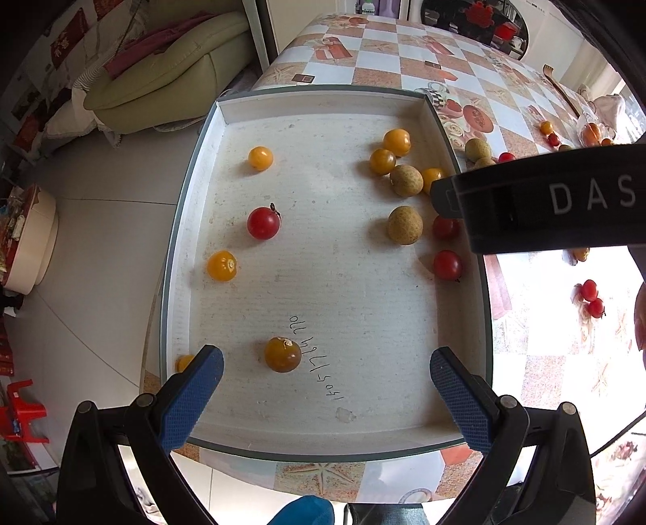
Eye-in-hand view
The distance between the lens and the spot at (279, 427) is 15 centimetres.
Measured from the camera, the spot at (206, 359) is 9 centimetres away.
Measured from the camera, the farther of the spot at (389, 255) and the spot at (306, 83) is the spot at (306, 83).
